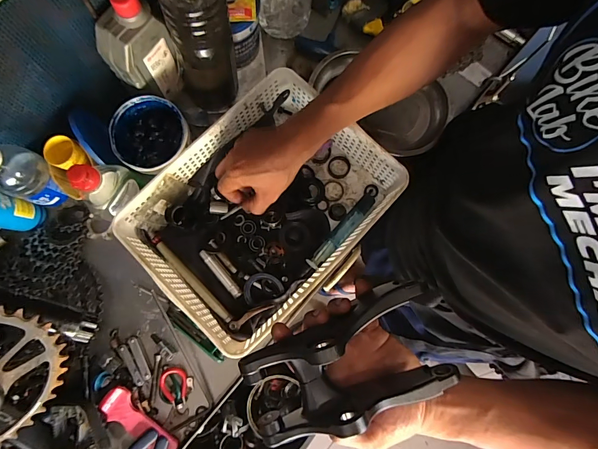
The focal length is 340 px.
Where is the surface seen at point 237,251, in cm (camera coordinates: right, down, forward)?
(-9.1, 4.0, 49.5)

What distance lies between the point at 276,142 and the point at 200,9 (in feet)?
0.527

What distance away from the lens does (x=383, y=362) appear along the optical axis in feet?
1.141

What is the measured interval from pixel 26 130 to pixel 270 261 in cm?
36.6

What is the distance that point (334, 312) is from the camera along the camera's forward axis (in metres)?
0.322

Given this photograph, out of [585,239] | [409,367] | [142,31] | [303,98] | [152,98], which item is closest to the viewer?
[585,239]

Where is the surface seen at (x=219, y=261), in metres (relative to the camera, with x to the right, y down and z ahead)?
(-0.117, 0.055, 0.487)

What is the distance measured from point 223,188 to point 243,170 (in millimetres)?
55

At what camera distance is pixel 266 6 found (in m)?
0.567

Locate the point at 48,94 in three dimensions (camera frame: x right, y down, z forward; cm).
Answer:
(-32.3, -16.7, 42.0)

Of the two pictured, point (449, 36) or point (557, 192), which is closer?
point (557, 192)

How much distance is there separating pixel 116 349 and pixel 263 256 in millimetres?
247

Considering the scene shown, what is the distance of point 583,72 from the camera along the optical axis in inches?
7.97

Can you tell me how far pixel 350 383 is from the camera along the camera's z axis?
0.334 metres

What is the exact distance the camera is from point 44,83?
406 millimetres

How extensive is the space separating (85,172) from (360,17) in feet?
1.640

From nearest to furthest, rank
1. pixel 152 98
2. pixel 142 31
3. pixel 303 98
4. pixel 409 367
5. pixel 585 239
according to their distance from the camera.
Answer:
1. pixel 585 239
2. pixel 409 367
3. pixel 142 31
4. pixel 152 98
5. pixel 303 98

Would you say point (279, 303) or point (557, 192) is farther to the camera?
point (279, 303)

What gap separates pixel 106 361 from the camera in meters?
0.456

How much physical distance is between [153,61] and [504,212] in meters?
0.444

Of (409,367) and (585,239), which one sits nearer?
(585,239)

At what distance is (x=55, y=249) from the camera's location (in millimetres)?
473

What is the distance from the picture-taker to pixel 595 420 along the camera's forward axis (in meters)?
0.320
